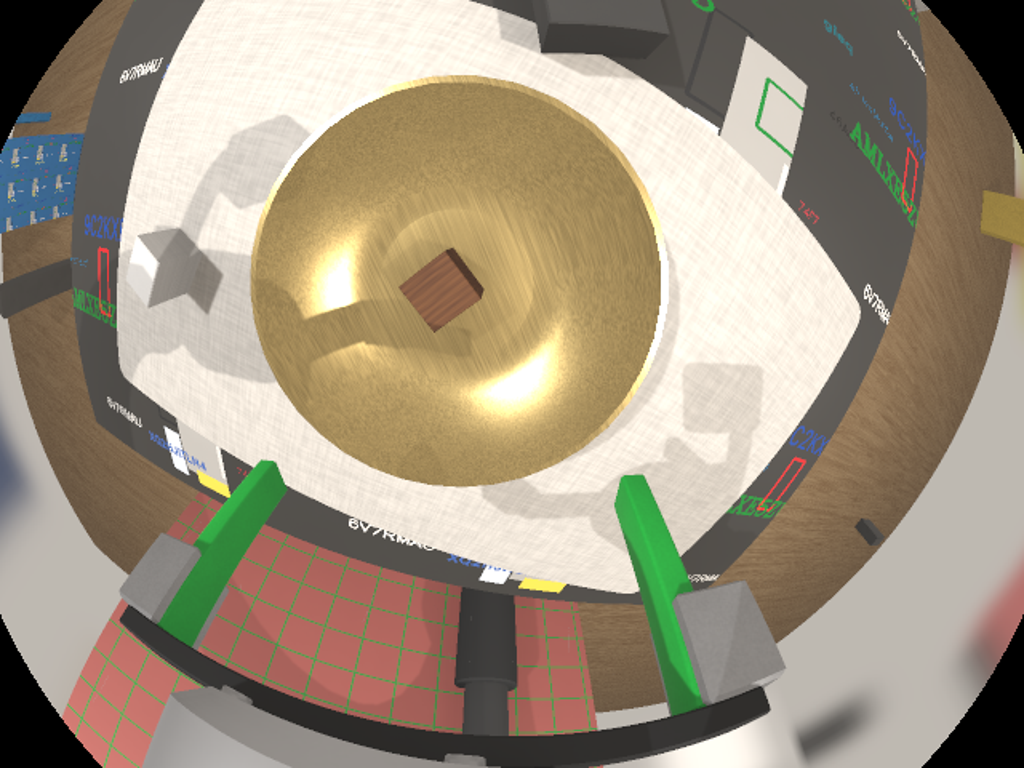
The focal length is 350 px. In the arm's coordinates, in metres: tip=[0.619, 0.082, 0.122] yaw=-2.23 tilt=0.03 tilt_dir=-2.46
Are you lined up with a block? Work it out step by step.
Block: pixel (442, 290)
Going straight down, the gripper lands at: (462, 372)
Gap right in the picture ≈ -0.003 m
Gap up in the picture ≈ 0.046 m
Picture right, in the arm's axes = (cos(yaw), sin(yaw)) = (cos(-2.23), sin(-2.23)) = (-0.612, -0.790)
Picture up, in the arm's axes = (-sin(yaw), cos(yaw)) = (0.790, -0.612)
Move = gap right × picture right + gap up × picture up = -0.003 × (-0.612, -0.790) + 0.046 × (0.790, -0.612) = (0.038, -0.026) m
Target = tip + move = (0.619, 0.082) + (0.038, -0.026) = (0.657, 0.056) m
Distance to move = √(0.038² + (-0.026)²) = 0.046 m
Lined up (within 0.02 m)? 0.046 ≥ 0.02, so no
